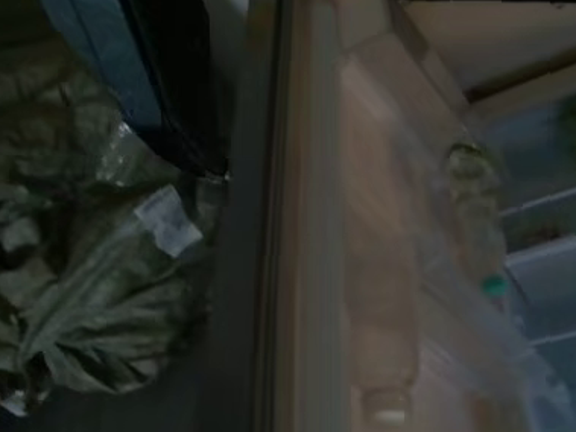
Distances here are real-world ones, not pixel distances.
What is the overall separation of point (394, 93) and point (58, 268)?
52.2 cm

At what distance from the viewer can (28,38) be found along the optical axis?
35.04 inches

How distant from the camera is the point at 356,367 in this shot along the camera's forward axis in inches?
20.26

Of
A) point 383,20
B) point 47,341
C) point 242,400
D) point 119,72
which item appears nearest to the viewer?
point 119,72

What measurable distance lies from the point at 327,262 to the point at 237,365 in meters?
0.121

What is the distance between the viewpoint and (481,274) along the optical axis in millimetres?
794

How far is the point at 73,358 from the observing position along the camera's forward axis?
1.028 metres

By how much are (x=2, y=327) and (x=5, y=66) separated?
36.6cm

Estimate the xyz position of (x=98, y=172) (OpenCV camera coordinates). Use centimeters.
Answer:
(-26.7, -6.1, 90.2)

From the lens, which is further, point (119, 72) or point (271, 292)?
point (271, 292)

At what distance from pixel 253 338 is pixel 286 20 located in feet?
1.235

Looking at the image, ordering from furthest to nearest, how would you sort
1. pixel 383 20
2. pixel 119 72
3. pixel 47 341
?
pixel 47 341, pixel 383 20, pixel 119 72

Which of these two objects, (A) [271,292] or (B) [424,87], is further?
(B) [424,87]

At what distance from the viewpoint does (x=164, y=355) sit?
1.066 metres

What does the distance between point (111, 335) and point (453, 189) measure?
58.7 cm

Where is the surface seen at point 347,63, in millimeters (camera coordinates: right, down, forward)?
(72, -180, 717)

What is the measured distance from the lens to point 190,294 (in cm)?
104.8

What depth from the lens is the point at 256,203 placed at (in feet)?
1.783

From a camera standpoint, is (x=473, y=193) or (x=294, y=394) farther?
(x=473, y=193)

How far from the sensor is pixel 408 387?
517 millimetres

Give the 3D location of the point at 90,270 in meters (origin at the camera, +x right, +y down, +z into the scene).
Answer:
(-0.289, 0.081, 0.931)

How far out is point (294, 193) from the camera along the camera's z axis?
555 millimetres

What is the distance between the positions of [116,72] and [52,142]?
0.825 m
